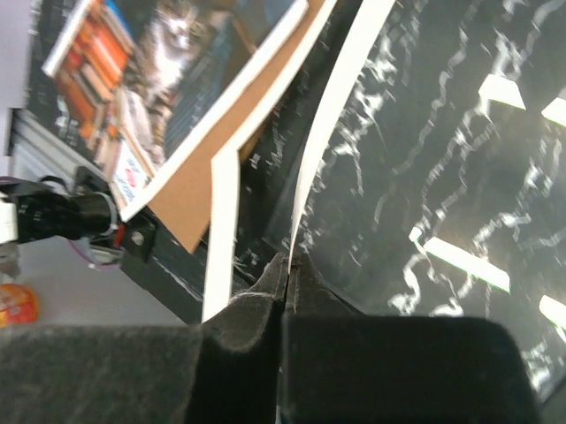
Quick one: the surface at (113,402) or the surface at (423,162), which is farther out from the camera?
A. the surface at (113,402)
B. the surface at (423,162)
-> B
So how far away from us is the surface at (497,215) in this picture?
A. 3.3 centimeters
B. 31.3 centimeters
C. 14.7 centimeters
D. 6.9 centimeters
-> B
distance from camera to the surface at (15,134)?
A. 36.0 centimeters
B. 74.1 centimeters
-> B
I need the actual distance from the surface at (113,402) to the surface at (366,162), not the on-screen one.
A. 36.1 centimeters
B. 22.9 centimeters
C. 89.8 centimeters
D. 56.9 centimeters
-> A
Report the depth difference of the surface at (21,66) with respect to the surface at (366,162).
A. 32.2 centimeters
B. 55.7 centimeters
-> A
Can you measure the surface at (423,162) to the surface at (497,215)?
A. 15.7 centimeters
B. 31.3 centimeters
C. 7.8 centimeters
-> C
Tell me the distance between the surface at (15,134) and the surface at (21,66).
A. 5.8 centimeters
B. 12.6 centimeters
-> B
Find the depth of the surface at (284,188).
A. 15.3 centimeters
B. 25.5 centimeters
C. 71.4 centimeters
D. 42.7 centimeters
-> D
